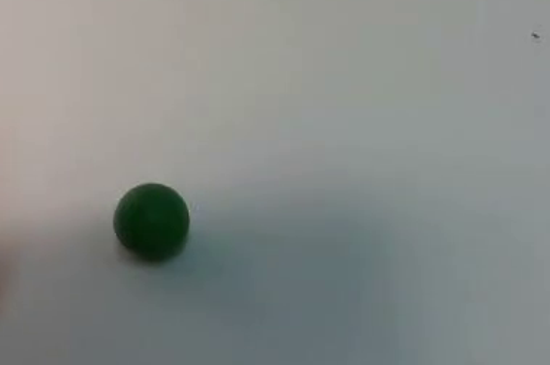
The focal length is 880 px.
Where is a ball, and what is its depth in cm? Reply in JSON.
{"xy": [153, 219], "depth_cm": 50.8}
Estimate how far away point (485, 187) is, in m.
0.562
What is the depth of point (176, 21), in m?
0.699
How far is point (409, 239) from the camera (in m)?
0.534
